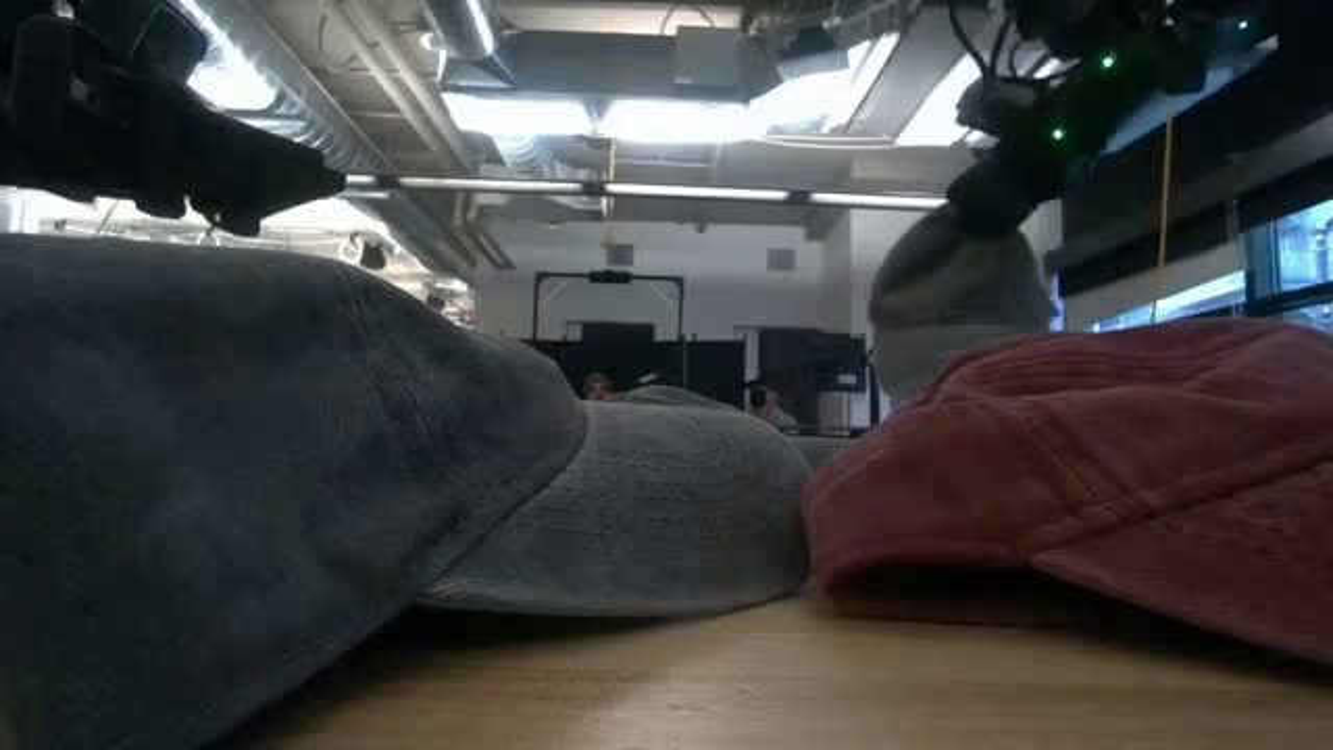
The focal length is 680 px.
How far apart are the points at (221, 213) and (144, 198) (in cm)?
3.7
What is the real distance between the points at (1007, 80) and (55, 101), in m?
0.64
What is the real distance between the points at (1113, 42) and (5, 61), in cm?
68.0
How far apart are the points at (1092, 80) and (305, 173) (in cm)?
53.1
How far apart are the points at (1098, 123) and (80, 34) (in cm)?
61.4
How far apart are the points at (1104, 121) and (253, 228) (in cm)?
61.1
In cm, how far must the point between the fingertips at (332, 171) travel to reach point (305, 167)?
2.3
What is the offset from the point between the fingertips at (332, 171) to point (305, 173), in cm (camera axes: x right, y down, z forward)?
-0.4, 0.8, -2.2
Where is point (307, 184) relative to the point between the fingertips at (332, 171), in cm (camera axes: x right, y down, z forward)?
-2.2, 0.3, 1.4
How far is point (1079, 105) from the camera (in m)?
0.51
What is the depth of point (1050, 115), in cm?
53.0
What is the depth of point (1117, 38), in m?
0.48
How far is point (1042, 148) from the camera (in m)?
0.54
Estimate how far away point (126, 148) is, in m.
0.34
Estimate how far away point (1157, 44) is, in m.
0.47
